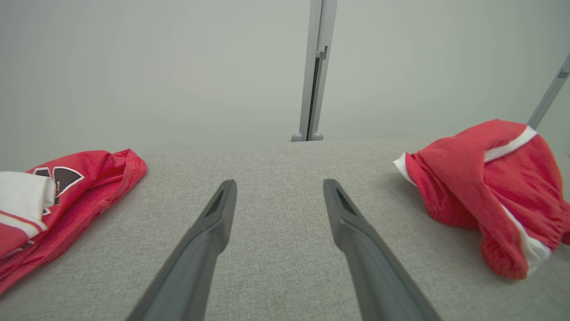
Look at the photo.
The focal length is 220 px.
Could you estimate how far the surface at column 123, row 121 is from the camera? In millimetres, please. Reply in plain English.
The image puts the surface at column 123, row 121 at a depth of 616 millimeters.
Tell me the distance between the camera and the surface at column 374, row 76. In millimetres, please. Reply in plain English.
Relative to the camera, the surface at column 374, row 76 sits at a depth of 686 millimeters.
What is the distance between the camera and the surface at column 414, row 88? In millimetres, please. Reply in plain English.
From the lens, the surface at column 414, row 88 is about 733 millimeters away.
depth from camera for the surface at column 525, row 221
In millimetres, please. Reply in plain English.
Looking through the camera, the surface at column 525, row 221 is about 172 millimeters away.
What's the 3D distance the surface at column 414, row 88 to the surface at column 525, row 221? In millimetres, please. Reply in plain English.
The segment joining the surface at column 414, row 88 and the surface at column 525, row 221 has a length of 689 millimeters.
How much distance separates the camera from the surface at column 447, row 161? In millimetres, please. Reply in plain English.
Looking through the camera, the surface at column 447, row 161 is about 202 millimeters away.
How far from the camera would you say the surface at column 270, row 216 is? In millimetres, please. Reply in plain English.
Along the camera's viewing axis, the surface at column 270, row 216 is 232 millimeters out.
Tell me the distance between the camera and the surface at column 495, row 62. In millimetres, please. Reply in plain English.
The z-distance from the camera to the surface at column 495, row 62 is 733 millimeters.
